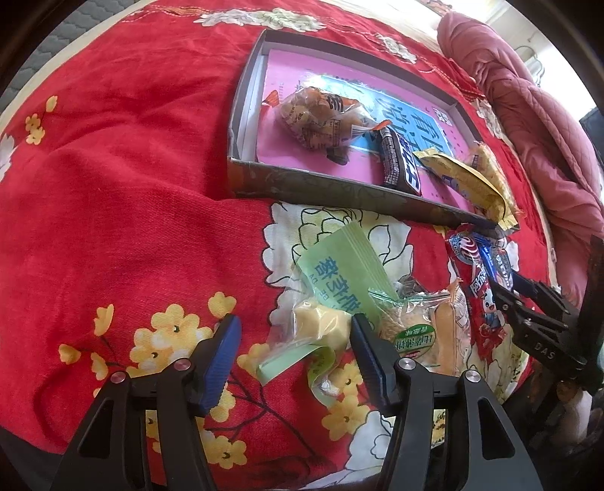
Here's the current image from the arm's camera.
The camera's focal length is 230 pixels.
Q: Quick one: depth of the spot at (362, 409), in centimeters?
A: 10.9 cm
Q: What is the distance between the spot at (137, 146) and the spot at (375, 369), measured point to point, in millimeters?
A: 190 mm
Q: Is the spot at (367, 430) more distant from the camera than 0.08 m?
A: Yep
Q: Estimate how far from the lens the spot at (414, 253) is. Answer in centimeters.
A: 15.4 cm
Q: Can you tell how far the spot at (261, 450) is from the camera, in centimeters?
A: 8.7 cm
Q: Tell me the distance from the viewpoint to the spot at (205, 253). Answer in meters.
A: 0.111 m
